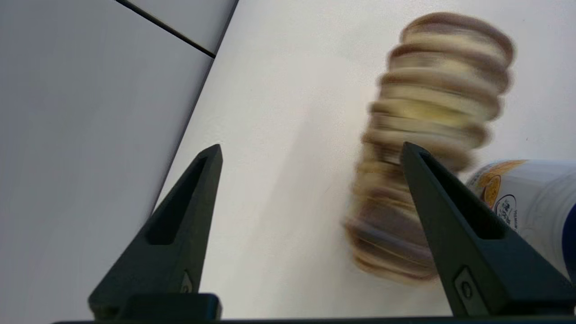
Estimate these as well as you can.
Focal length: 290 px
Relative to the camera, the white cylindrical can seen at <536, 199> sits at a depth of 10.6 cm.
